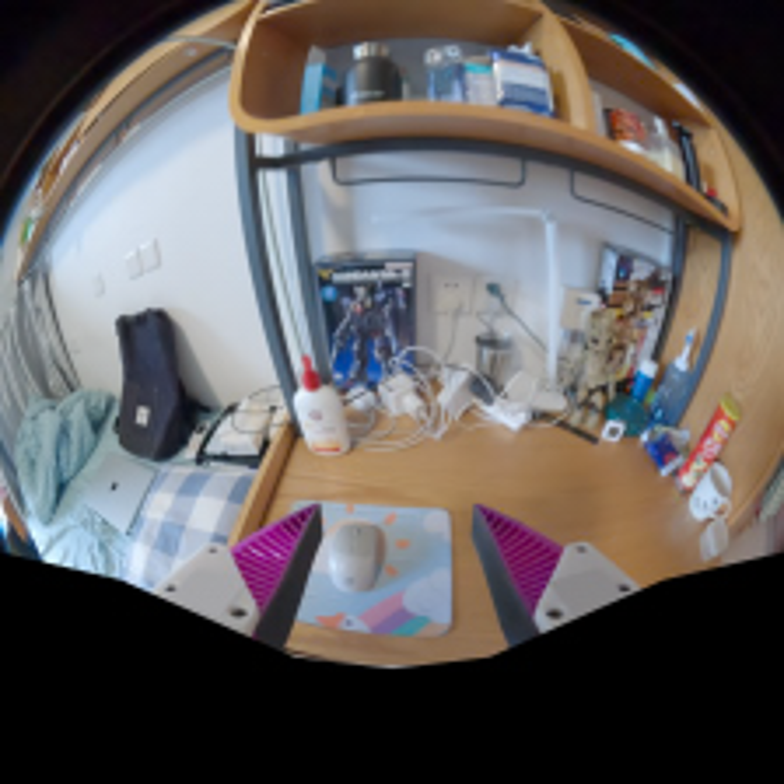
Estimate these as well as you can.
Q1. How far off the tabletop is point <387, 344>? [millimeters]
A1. 128 mm

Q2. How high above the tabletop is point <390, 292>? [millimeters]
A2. 241 mm

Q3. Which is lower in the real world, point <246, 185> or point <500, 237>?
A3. Point <500, 237>

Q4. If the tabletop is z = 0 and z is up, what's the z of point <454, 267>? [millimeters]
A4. 268 mm

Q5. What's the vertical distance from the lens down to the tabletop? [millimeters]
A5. 433 mm

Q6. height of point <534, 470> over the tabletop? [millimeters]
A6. 0 mm

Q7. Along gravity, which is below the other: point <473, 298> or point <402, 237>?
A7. Point <473, 298>

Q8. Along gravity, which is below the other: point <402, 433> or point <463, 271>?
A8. Point <402, 433>

